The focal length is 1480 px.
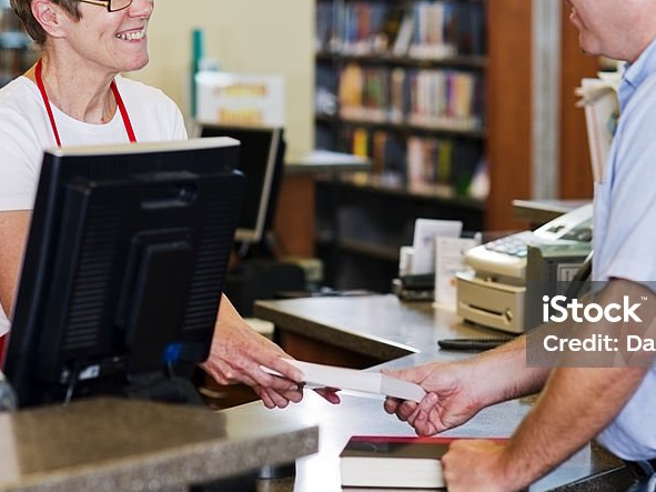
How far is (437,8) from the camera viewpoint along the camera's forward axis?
29.0 feet

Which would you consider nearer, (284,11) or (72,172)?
(72,172)

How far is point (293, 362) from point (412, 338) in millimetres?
921

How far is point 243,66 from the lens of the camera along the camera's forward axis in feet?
21.0

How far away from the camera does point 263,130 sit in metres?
5.25

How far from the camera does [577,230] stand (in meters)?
3.33

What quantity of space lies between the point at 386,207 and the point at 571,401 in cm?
776

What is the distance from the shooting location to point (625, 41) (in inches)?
72.5

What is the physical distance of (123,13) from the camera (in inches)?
96.4

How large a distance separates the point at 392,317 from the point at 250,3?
3.17 metres

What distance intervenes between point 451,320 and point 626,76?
5.17 feet

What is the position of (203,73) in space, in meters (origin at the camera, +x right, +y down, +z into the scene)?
(-0.50, -0.70, 6.01)

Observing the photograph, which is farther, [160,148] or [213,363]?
[213,363]

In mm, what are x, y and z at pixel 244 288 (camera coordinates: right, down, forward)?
(-287, 145, 5146)

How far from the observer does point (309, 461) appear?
2.20 meters

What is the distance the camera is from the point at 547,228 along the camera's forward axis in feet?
11.1

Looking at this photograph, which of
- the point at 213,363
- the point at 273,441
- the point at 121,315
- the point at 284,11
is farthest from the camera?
the point at 284,11

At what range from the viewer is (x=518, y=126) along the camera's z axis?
813cm

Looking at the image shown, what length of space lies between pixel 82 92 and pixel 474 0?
6.51 meters

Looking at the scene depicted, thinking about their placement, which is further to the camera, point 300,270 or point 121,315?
point 300,270

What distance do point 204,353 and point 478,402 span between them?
501mm

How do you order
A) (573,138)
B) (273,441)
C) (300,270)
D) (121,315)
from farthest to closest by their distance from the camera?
(573,138)
(300,270)
(121,315)
(273,441)

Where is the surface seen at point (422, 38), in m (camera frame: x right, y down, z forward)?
(0.58, -1.28, 9.05)
